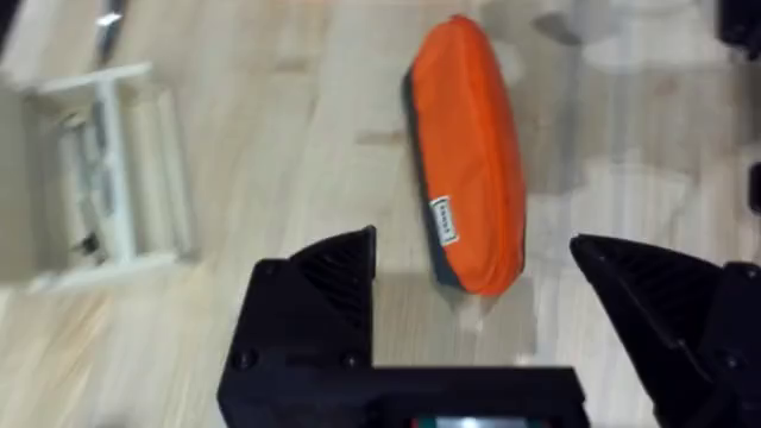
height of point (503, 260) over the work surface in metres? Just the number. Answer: 0.072
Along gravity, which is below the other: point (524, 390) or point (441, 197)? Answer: point (441, 197)
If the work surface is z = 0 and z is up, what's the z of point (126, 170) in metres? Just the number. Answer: 0.041
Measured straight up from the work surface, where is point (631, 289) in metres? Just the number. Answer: 0.264
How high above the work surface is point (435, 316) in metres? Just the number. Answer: 0.000
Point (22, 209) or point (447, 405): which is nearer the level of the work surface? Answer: point (22, 209)
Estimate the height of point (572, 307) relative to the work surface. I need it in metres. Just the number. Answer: 0.000
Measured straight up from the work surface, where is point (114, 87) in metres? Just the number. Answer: 0.042
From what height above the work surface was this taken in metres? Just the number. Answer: 0.387
